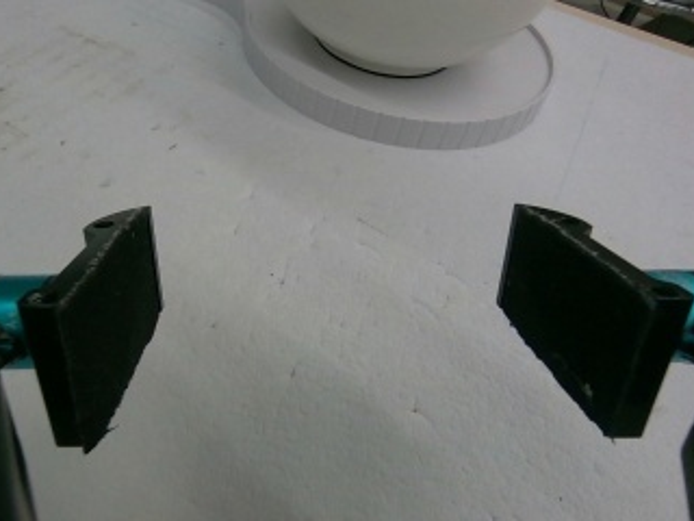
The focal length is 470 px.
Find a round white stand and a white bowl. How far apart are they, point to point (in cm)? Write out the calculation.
Round white stand: pixel (463, 107), depth ≈ 21.4 cm
White bowl: pixel (395, 37), depth ≈ 19.2 cm
Difference in the image plane ≈ 4.1 cm
Depth difference = 21.4 − 19.2 = 2.2 cm
Total distance = √(difference in the image plane² + depth difference²) = √(4.1² + 2.2²) = 4.7 cm
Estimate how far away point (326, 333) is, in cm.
14.9
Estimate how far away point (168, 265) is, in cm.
15.9
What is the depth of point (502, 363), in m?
0.148
